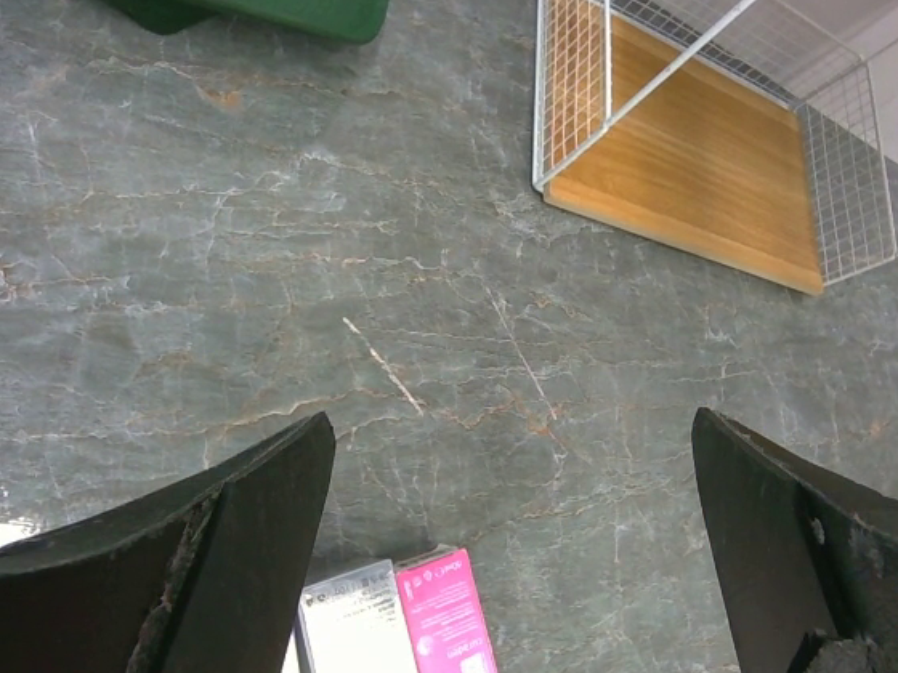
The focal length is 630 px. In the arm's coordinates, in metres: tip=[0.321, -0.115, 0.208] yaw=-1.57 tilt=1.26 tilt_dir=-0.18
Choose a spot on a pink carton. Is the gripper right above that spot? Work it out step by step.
Pink carton: at (454, 657)
Spot straight below the gripper: (314, 502)
Offset right in the image ≈ 0.064 m
Offset up in the image ≈ -0.070 m
Image right, in the arm's axes = (cos(yaw), sin(yaw)) = (cos(-1.57), sin(-1.57)) = (0.001, -1.000)
Image up, in the arm's axes = (-sin(yaw), cos(yaw)) = (1.000, 0.001)
Move = offset right × image right + offset up × image up = 0.064 × (0.001, -1.000) + (-0.070) × (1.000, 0.001) = (-0.070, -0.064) m
New position = tip + move = (0.321, -0.115) + (-0.070, -0.064) = (0.251, -0.179) m
Distance to move = √((-0.070)² + (-0.064)²) = 0.095 m
Lined up (within 0.02 m)? 0.095 ≥ 0.02, so no
